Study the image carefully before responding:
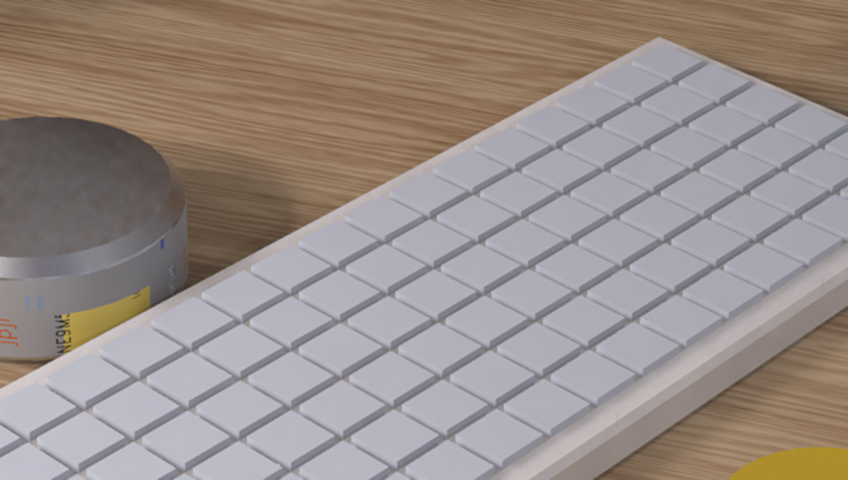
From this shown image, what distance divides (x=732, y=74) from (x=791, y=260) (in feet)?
0.360

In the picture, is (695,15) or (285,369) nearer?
(285,369)

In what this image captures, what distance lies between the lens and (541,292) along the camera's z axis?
0.761 metres

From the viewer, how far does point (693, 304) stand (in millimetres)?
757

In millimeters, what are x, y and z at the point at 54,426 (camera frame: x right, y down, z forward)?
(-96, 48, 707)

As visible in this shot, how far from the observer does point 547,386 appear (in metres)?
0.722

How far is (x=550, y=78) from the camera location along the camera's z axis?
0.900 metres

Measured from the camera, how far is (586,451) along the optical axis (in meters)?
0.706

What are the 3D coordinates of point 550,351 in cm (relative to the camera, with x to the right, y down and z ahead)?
(3.4, 3.0, 73.6)

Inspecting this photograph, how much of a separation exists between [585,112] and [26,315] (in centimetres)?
20.0

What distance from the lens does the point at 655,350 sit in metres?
0.738

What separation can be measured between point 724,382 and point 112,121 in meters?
0.232

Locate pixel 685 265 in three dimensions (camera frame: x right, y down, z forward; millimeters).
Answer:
(74, 7, 774)

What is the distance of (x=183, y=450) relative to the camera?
695 millimetres

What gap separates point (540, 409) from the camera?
71.4 centimetres

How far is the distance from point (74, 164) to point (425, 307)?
11.1 cm

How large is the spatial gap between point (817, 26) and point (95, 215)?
29.7 cm

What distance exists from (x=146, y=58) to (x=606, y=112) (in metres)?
0.161

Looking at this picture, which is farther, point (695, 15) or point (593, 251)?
point (695, 15)

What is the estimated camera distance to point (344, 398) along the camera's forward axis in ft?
2.348

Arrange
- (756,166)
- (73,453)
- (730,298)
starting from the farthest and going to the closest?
(756,166) > (730,298) > (73,453)

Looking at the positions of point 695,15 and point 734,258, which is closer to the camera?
point 734,258

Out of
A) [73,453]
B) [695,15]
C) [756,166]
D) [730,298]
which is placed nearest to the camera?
[73,453]
